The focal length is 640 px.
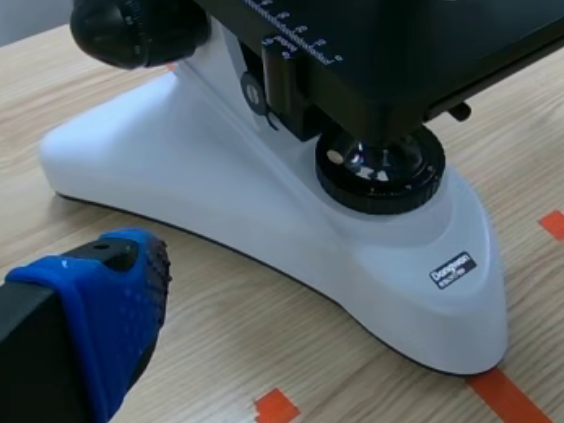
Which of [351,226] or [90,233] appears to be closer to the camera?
[351,226]

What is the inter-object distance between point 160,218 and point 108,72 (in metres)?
0.18

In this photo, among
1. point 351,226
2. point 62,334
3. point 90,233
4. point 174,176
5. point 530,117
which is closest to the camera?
point 62,334

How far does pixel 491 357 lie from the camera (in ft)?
1.03

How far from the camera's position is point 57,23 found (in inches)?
59.26

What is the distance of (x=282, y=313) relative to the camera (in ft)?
1.18

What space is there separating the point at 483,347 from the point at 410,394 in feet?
0.15

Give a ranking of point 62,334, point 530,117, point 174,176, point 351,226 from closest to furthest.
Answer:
1. point 62,334
2. point 351,226
3. point 174,176
4. point 530,117

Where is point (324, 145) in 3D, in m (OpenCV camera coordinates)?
(0.021, -0.032, 0.321)

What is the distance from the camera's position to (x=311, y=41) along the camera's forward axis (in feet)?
0.73

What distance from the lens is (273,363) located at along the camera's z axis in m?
0.34

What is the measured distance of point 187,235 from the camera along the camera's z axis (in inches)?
15.77

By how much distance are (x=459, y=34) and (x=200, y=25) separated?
0.14 meters

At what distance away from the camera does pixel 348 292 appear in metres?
0.32

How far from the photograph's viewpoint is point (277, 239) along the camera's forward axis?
0.34m

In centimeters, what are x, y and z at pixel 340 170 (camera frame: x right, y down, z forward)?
(2.9, -2.0, 31.2)

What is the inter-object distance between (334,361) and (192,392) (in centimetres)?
7.6

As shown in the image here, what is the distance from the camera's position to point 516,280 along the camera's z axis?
368 mm

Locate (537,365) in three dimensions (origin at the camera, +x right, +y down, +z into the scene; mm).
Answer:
(137, 83, 330)

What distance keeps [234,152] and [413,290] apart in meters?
0.13

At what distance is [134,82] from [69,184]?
13.4cm

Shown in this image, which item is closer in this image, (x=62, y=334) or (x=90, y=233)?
(x=62, y=334)

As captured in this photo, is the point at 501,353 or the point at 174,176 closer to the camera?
the point at 501,353
